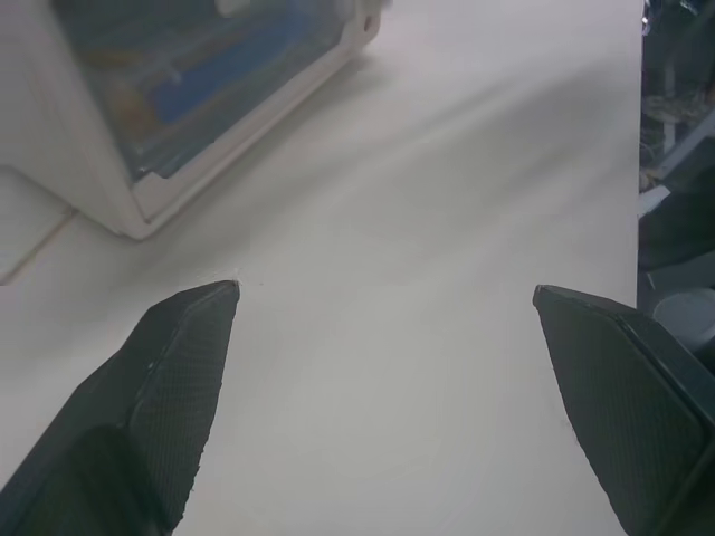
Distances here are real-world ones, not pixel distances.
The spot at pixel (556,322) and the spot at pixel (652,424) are 0.031 metres apart.
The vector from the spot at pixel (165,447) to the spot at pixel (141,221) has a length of 0.254 metres.
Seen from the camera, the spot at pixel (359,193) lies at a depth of 0.337 metres.
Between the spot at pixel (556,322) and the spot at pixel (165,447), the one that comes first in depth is the spot at pixel (165,447).
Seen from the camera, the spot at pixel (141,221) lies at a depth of 0.284 metres.
